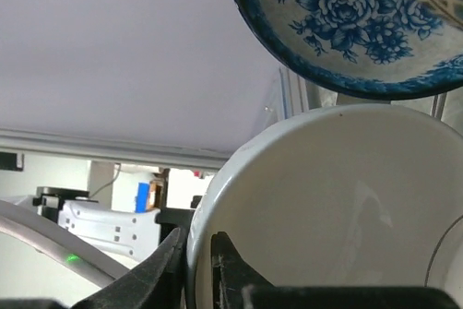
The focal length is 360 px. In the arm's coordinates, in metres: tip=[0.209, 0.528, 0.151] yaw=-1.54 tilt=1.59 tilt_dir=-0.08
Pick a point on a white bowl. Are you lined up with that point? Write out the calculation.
White bowl: at (344, 195)
Going straight down, the gripper lands at: (401, 254)
Offset right in the picture ~ 0.016 m (measured parallel to the ground, though from here the point appears left of the landing spot)
Offset up in the picture ~ 0.017 m
Picture right, in the arm's axes = (cos(yaw), sin(yaw)) = (cos(-1.54), sin(-1.54)) = (0.031, -1.000)
Picture up, in the arm's axes = (-sin(yaw), cos(yaw)) = (1.000, 0.031)
Move = offset right * picture right + offset up * picture up = 0.016 * (0.031, -1.000) + 0.017 * (1.000, 0.031) = (0.017, -0.015) m
New position = tip + move = (0.209, 0.528) + (0.017, -0.015) = (0.226, 0.513) m
Distance to move = sqrt(0.017**2 + (-0.015)**2) = 0.023 m
Lined up (within 0.02 m)? 0.023 >= 0.02, so no
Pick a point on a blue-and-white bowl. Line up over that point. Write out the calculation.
Blue-and-white bowl: at (352, 32)
Going straight down, the gripper lands at: (401, 254)
Offset right in the picture ~ 0.065 m (measured parallel to the ground, though from here the point appears left of the landing spot)
Offset up in the picture ~ 0.071 m
Picture right, in the arm's axes = (cos(yaw), sin(yaw)) = (cos(-1.54), sin(-1.54)) = (0.031, -1.000)
Picture up, in the arm's axes = (-sin(yaw), cos(yaw)) = (1.000, 0.031)
Move = offset right * picture right + offset up * picture up = 0.065 * (0.031, -1.000) + 0.071 * (1.000, 0.031) = (0.073, -0.063) m
New position = tip + move = (0.209, 0.528) + (0.073, -0.063) = (0.282, 0.465) m
Distance to move = sqrt(0.073**2 + (-0.063)**2) = 0.096 m
Lined up to begin with (within 0.02 m)? 0.096 >= 0.02, so no
